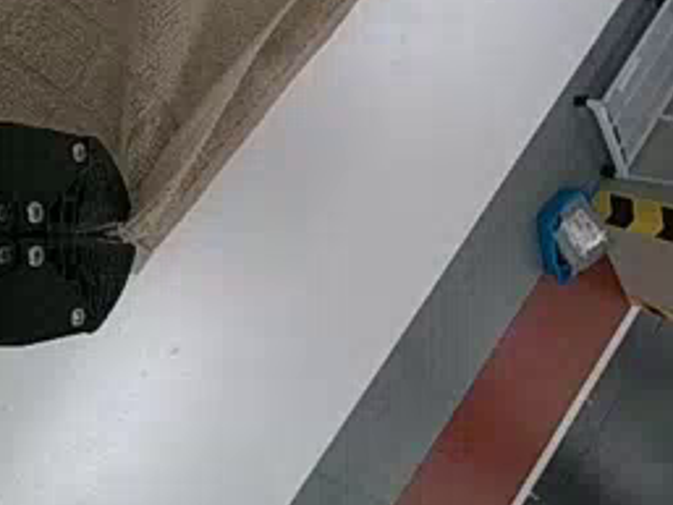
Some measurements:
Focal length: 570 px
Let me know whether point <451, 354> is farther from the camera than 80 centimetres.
Yep

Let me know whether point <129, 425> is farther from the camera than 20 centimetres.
Yep

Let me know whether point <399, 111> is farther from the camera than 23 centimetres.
Yep

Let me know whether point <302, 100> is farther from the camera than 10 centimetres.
Yep

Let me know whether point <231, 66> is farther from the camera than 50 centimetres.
Nope

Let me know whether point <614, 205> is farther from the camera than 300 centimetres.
Nope

